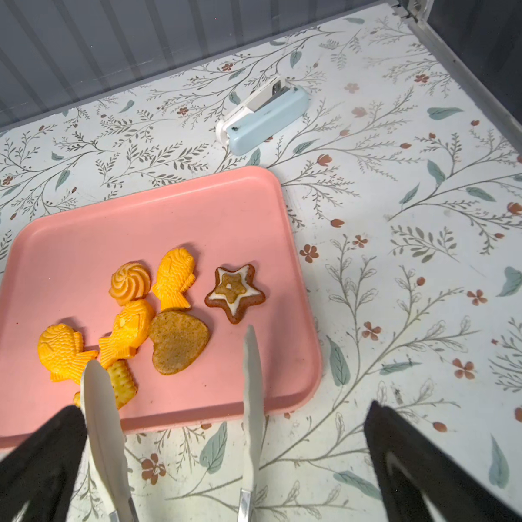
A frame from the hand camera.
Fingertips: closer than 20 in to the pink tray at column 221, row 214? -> Yes
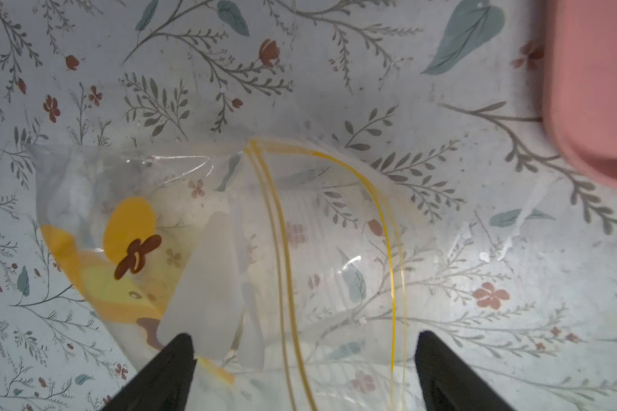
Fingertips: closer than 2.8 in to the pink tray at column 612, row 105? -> No
